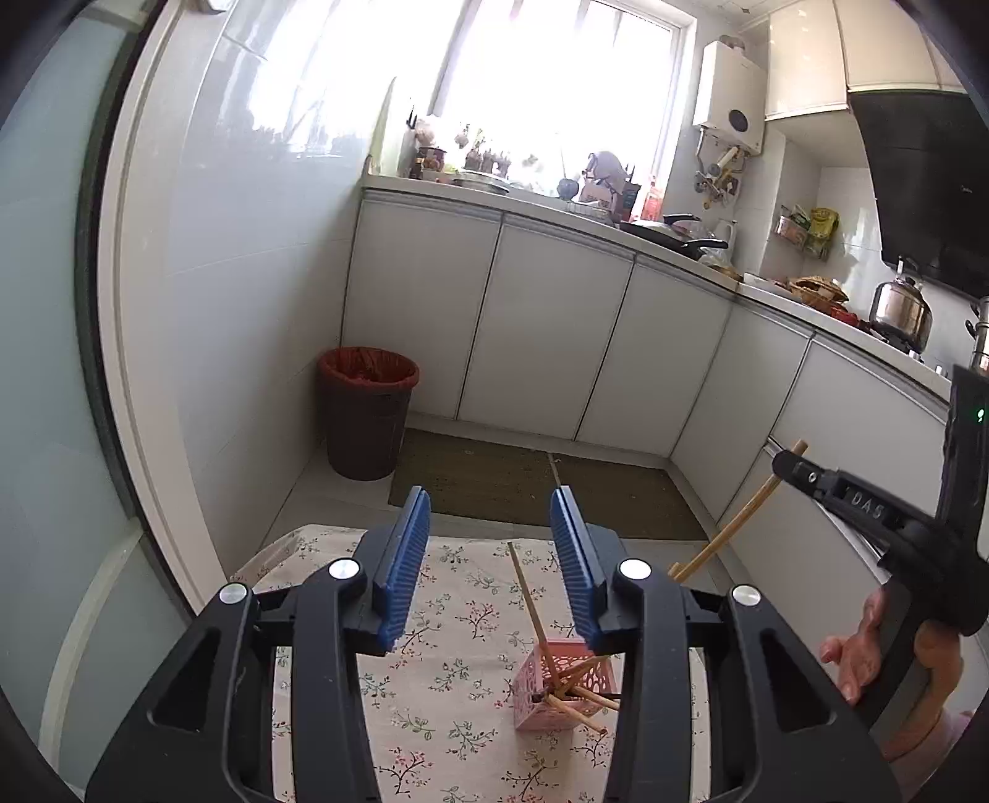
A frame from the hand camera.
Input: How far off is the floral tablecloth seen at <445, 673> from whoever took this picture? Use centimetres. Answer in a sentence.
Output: Seen from the camera, the floral tablecloth seen at <445, 673> lies at a depth of 34.5 centimetres.
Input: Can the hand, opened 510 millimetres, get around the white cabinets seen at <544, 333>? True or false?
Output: true
